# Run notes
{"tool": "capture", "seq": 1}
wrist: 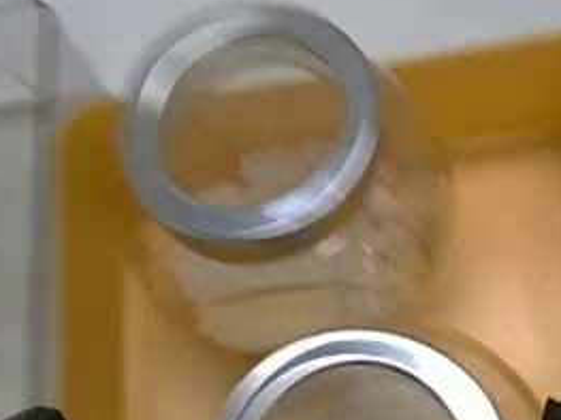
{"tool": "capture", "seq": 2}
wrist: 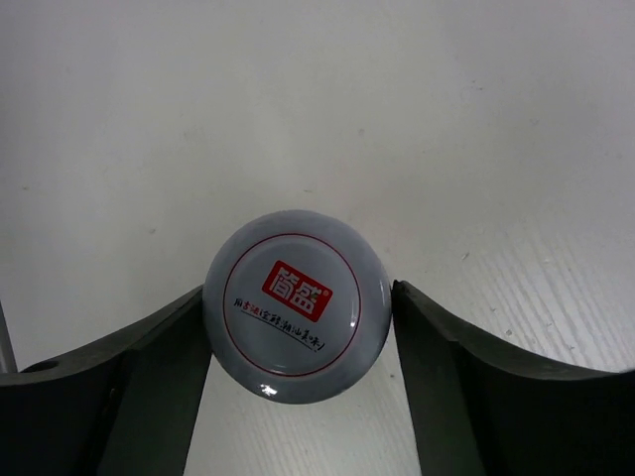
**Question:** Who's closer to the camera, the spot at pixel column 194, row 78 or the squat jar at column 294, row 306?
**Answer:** It's the squat jar at column 294, row 306.

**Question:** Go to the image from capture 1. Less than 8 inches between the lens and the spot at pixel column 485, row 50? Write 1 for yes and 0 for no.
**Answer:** 0

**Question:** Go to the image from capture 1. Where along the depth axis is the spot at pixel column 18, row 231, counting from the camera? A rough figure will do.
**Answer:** About 13 inches.

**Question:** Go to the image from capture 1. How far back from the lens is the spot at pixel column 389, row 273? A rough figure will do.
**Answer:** The camera is 10 inches from the spot at pixel column 389, row 273.

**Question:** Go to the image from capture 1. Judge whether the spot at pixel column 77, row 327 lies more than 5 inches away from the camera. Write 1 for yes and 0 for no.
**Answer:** 1

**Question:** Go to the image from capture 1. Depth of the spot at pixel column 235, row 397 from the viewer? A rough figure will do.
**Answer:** The depth is 7 inches.

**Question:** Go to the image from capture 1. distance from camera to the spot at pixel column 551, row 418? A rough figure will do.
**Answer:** Maybe 5 inches.

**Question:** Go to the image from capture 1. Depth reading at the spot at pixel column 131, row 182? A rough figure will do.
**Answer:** It's about 9 inches away.

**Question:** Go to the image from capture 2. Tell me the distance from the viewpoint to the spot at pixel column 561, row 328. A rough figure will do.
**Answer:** I'd say 8 inches.

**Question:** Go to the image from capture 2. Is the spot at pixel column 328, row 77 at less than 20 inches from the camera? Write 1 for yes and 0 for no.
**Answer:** 1

